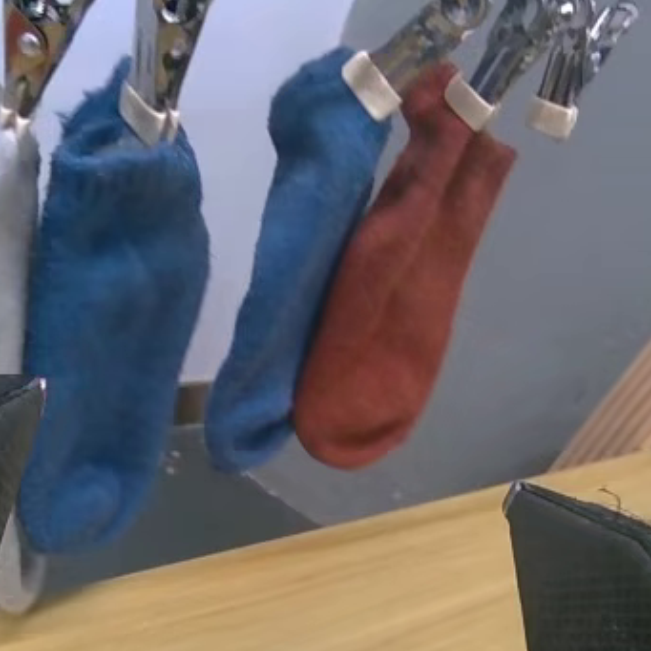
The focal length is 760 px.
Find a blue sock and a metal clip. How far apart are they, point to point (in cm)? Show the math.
Blue sock: at (331, 144), depth ~ 28.9 cm
Metal clip: at (457, 10), depth ~ 25.7 cm
Gap across the image ~ 5.3 cm
Depth gap = 28.9 - 25.7 = 3.2 cm
Distance = sqrt(gap across the image**2 + depth gap**2) = sqrt(5.3**2 + 3.2**2) = 6.2 cm
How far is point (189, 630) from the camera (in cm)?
35.5
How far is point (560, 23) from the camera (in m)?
0.258
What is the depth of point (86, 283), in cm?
23.6
